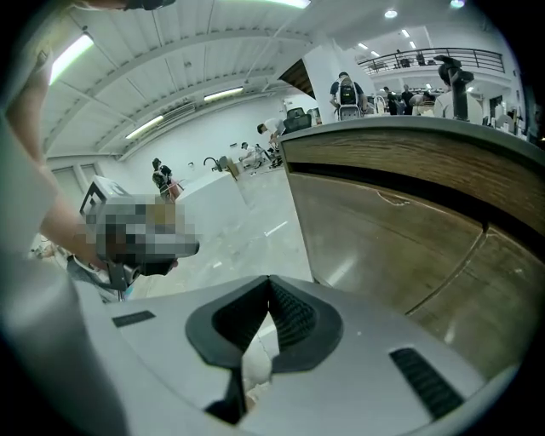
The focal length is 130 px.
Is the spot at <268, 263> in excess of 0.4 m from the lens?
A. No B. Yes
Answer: B. Yes
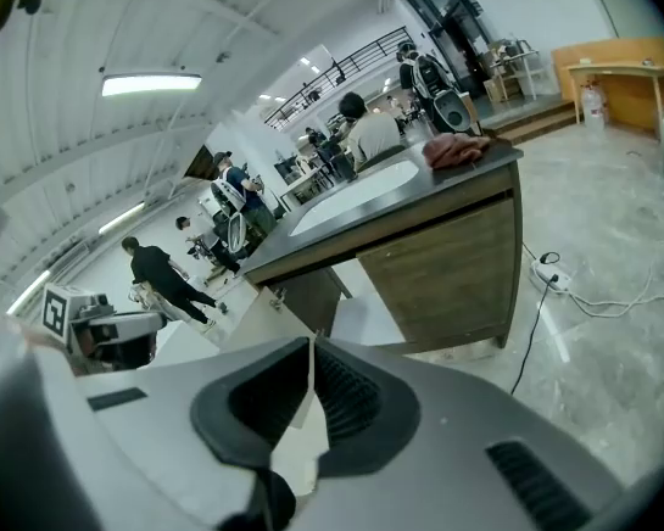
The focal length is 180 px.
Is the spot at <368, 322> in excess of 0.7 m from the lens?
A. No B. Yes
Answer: B. Yes
